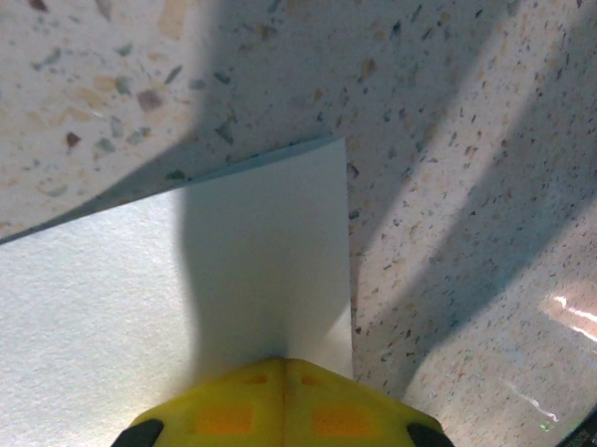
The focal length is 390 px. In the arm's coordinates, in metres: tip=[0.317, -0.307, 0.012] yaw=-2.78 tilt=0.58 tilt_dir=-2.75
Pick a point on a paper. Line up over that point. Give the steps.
Paper: at (95, 316)
Going straight down, the gripper lands at: (280, 377)
Gap right in the image ~ -0.036 m
Gap up in the image ~ 0.033 m
Image right, in the arm's axes = (cos(yaw), sin(yaw)) = (cos(-2.78), sin(-2.78)) = (-0.935, -0.354)
Image up, in the arm's axes = (-sin(yaw), cos(yaw)) = (0.354, -0.935)
Move = gap right * image right + gap up * image up = -0.036 * (-0.935, -0.354) + 0.033 * (0.354, -0.935) = (0.045, -0.018) m
Goal = tip + move = (0.317, -0.307) + (0.045, -0.018) = (0.362, -0.325) m
Length of the move = sqrt(0.045**2 + (-0.018)**2) = 0.048 m
Already lined up (within 0.02 m)? 0.048 >= 0.02, so no
